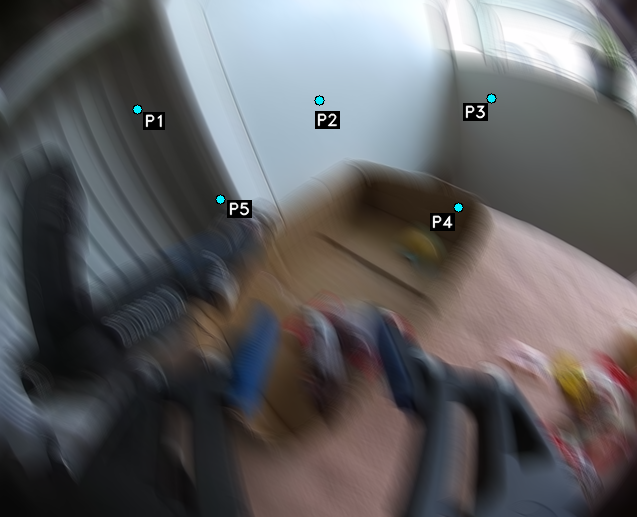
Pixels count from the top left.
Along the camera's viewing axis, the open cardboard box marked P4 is 21.5 cm out.
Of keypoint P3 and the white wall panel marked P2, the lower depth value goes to the white wall panel marked P2.
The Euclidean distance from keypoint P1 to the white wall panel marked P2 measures 25.6 cm.
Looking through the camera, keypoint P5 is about 33.1 cm away.
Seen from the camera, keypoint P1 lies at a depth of 22.4 cm.
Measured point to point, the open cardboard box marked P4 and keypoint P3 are 53.1 cm apart.
